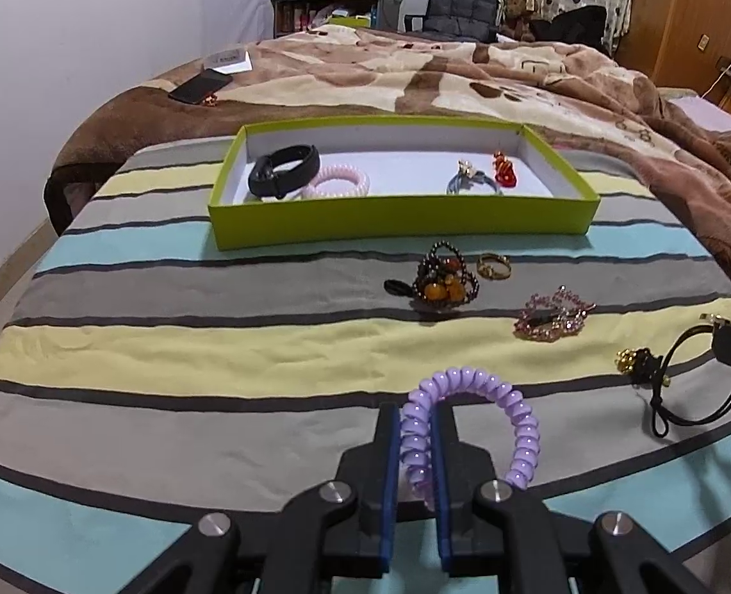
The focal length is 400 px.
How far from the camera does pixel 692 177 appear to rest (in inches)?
22.06

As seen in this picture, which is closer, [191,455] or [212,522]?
[212,522]

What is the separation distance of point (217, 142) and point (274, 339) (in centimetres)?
28.5

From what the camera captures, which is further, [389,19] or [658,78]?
[389,19]

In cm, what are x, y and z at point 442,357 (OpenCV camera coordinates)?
(3.7, 2.9, 18.5)

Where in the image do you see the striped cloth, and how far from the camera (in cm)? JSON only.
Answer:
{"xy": [227, 283], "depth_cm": 22.2}

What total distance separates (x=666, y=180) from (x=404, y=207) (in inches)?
25.02

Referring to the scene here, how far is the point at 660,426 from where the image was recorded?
0.150 metres

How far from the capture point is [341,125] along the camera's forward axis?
341 millimetres

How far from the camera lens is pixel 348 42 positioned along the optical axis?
121.5cm

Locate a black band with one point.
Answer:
[281, 171]

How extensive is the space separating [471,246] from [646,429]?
0.518ft

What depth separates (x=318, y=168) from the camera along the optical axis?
296 mm

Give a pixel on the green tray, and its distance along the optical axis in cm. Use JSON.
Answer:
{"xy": [400, 219], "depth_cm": 24.6}

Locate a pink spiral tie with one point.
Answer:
(337, 182)

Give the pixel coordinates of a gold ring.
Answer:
(494, 265)

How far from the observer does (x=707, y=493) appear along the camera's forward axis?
119 millimetres

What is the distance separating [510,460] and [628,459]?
6.0cm

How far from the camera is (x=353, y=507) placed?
0.071 m

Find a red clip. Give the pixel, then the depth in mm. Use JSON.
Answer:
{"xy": [503, 169], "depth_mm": 319}

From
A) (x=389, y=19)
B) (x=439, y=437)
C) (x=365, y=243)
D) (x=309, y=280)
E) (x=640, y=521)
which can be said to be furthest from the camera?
(x=389, y=19)

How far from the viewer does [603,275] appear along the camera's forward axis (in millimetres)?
236

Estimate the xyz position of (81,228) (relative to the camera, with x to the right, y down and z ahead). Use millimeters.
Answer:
(-245, -60, 269)
